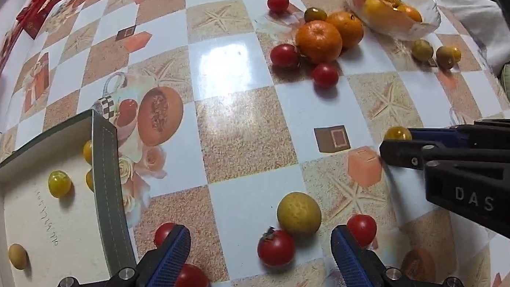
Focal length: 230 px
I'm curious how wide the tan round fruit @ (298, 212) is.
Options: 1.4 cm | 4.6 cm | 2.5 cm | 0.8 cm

2.5 cm

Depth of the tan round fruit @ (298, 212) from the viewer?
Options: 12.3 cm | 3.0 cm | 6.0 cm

12.3 cm

